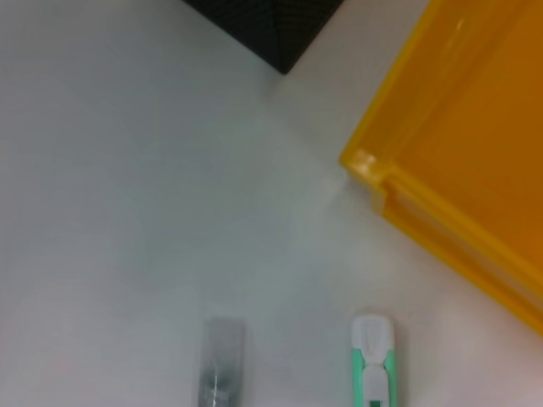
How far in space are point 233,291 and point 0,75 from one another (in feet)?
0.44

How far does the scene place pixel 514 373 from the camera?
0.674 ft

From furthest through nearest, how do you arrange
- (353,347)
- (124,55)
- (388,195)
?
1. (124,55)
2. (353,347)
3. (388,195)

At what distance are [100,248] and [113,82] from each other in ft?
0.23

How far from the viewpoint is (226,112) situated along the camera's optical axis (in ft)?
0.74

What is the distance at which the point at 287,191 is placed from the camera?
0.22 meters

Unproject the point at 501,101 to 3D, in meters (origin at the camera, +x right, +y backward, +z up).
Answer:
(0.091, -0.219, 0.040)

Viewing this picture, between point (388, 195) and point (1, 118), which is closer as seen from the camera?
point (388, 195)

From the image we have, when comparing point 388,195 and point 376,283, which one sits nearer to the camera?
point 388,195

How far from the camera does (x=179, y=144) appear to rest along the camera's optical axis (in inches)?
8.89

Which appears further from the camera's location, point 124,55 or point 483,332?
point 124,55

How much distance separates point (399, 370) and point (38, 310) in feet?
0.46

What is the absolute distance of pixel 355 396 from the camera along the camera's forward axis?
203 mm

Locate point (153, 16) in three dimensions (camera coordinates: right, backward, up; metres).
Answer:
(-0.050, -0.235, 0.079)

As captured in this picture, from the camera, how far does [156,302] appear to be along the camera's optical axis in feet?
0.71

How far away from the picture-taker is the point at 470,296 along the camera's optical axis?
0.690 feet

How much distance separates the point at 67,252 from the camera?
222 millimetres

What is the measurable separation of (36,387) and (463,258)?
164 mm

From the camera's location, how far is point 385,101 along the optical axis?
5.39 inches

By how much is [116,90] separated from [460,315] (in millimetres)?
163

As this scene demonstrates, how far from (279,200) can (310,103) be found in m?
0.04

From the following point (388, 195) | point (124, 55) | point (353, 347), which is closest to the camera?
point (388, 195)

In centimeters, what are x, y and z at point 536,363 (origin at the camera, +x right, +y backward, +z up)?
(9.8, -20.6, -5.9)
